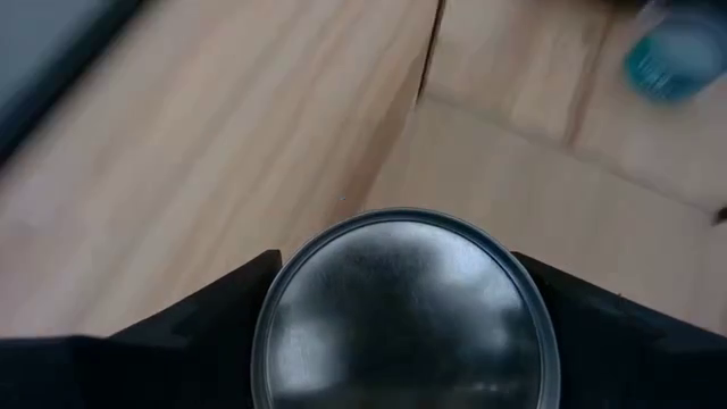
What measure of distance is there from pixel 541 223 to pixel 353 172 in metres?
0.137

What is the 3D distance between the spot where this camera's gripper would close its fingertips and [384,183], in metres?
0.127

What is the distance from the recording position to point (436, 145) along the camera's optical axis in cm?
23.9

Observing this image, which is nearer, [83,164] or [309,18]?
[83,164]

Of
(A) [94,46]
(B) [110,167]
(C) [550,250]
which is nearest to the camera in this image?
(C) [550,250]

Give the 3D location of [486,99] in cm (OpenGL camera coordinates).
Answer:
(10.0, 9.1, -30.5)

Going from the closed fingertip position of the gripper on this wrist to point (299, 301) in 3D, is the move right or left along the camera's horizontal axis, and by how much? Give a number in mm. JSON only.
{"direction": "left", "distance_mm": 25}

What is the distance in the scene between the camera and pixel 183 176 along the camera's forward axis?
0.286 m

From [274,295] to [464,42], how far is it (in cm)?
31.2

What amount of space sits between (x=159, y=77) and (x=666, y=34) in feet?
1.372

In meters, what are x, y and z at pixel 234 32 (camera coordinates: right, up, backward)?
(-0.120, 0.160, -0.331)

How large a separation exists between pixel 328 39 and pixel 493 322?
1.014 ft

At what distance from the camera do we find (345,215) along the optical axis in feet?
0.896

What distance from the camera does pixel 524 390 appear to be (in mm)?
78

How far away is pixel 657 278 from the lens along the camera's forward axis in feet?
0.695

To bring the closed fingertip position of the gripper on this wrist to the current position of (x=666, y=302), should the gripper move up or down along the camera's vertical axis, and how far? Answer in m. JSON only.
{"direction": "down", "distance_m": 0.035}

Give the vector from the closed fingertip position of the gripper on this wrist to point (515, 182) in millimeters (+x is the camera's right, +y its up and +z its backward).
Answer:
(83, 35, -121)

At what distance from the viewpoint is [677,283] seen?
211 millimetres

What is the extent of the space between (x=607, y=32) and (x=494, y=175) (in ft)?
0.706

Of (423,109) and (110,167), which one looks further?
(110,167)

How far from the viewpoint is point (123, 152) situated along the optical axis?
0.961ft

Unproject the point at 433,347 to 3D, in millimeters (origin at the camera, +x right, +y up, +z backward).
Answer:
(15, -30, -80)

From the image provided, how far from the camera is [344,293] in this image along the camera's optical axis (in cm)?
8.3

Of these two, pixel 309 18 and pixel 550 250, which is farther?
pixel 309 18

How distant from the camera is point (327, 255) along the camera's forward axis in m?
0.086

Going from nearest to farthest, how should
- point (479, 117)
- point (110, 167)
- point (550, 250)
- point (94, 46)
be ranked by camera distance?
1. point (550, 250)
2. point (479, 117)
3. point (110, 167)
4. point (94, 46)

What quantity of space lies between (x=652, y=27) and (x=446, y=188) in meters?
0.238
